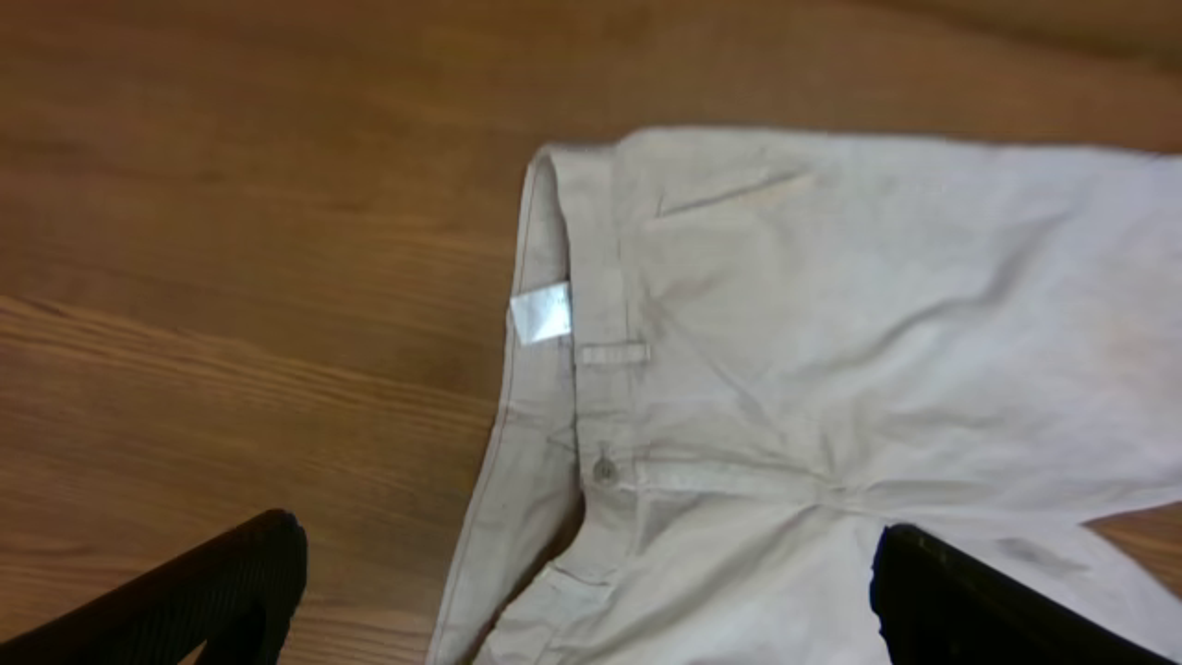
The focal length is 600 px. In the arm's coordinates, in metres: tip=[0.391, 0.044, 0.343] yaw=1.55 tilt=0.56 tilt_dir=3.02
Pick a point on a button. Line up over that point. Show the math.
Button: pixel (604, 473)
Where the gripper would land: (563, 426)
Gap right in the image: about 0.031 m
Gap up in the image: about -0.034 m
Image right, in the arm's axes = (cos(yaw), sin(yaw)) = (cos(1.55), sin(1.55)) = (0.021, 1.000)
Image up, in the arm's axes = (-sin(yaw), cos(yaw)) = (-1.000, 0.021)
Move = gap right * image right + gap up * image up = 0.031 * (0.021, 1.000) + (-0.034) * (-1.000, 0.021) = (0.035, 0.030) m
Target = tip + move = (0.391, 0.044) + (0.035, 0.030) = (0.426, 0.074) m
Length of the move = sqrt(0.035^2 + 0.030^2) = 0.046 m
Lined up already (within 0.02 m)? 0.046 >= 0.02, so no
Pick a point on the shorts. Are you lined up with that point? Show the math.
Shorts: pixel (868, 353)
Where the gripper would land: (563, 426)
Gap right in the image: about 0.233 m
Gap up in the image: about 0.056 m
Image right, in the arm's axes = (cos(yaw), sin(yaw)) = (cos(1.55), sin(1.55)) = (0.021, 1.000)
Image up, in the arm's axes = (-sin(yaw), cos(yaw)) = (-1.000, 0.021)
Move = gap right * image right + gap up * image up = 0.233 * (0.021, 1.000) + 0.056 * (-1.000, 0.021) = (-0.051, 0.234) m
Target = tip + move = (0.391, 0.044) + (-0.051, 0.234) = (0.340, 0.278) m
Length of the move = sqrt((-0.051)^2 + 0.234^2) = 0.239 m
Lined up (within 0.02 m)? 0.239 >= 0.02, so no
